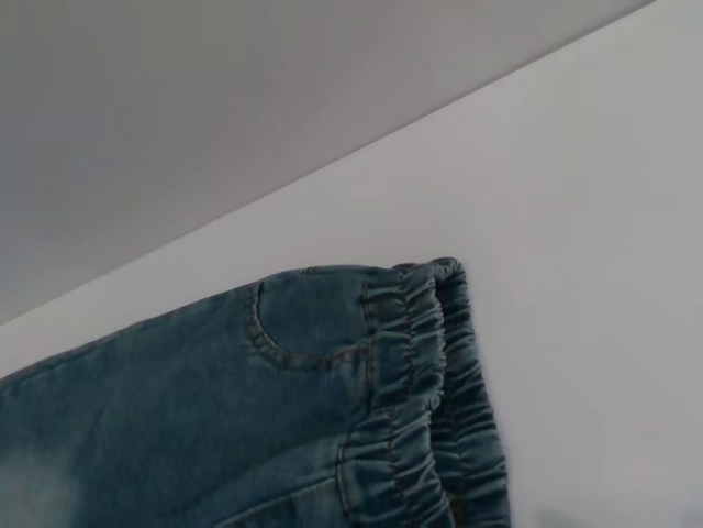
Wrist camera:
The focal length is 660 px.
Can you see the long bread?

No

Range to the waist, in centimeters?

38.1

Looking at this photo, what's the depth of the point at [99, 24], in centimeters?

36.9

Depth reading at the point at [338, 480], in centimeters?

33.7

